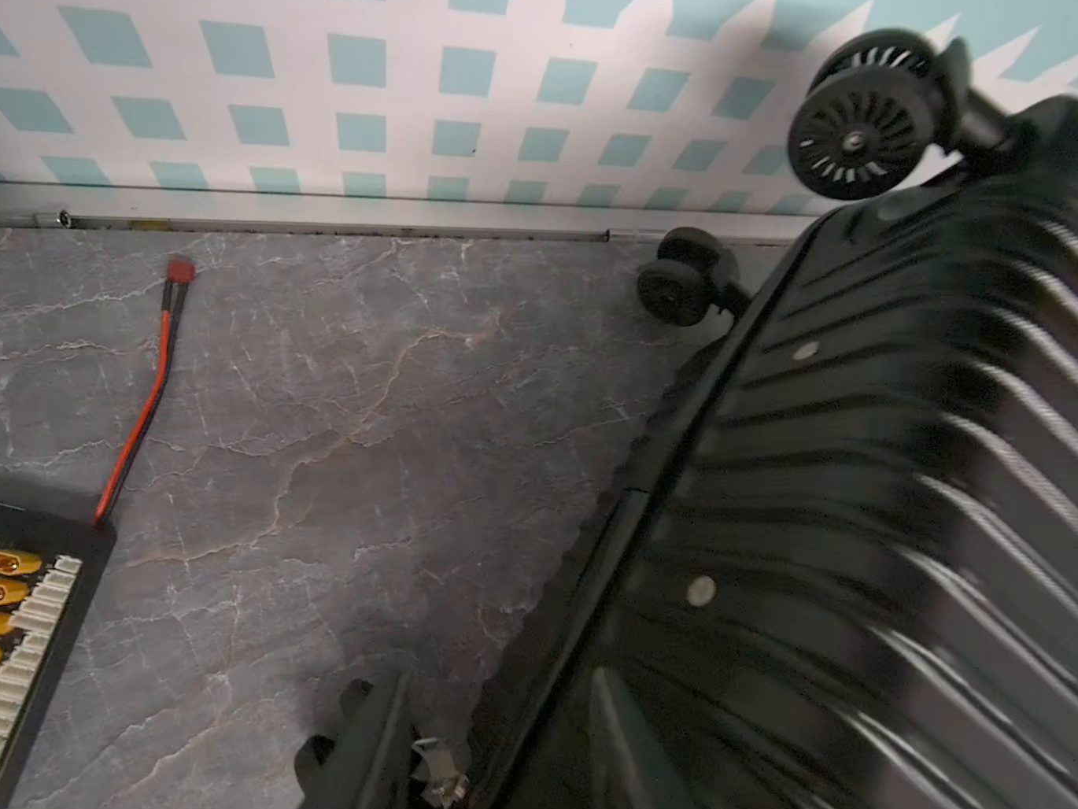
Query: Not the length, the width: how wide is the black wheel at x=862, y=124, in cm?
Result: 5.1
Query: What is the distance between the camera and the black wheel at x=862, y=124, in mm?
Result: 216
